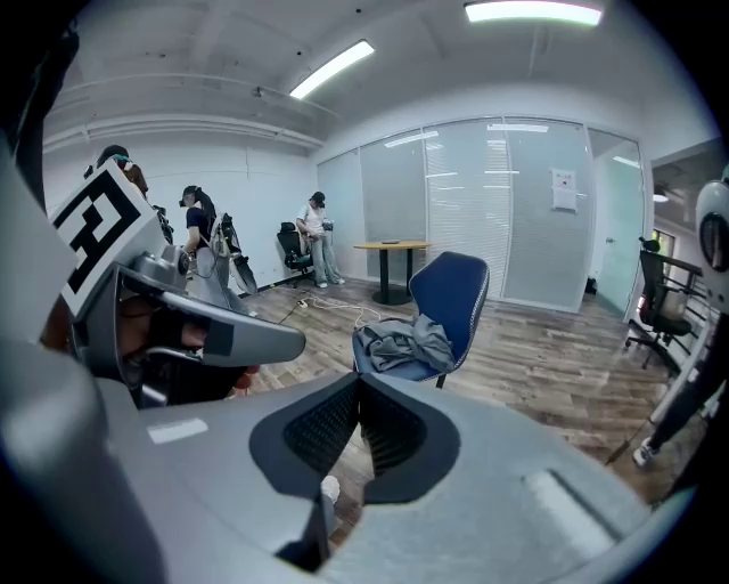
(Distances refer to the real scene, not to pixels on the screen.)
d(the point at 267,178, the point at 206,217) = 6.6 feet
distance from camera to the point at 391,340 = 2.1 feet
estimated depth of the point at 206,217 = 3.7 feet
sensor-to-point at 267,178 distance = 8.4 feet
distance from the point at 369,235 to the point at 485,264 = 8.2 feet
the point at 436,137 camera distance = 5.7 feet
nearer the camera, the point at 369,235 or the point at 502,246 = The point at 502,246
depth reading for the point at 485,264 = 1.7 feet
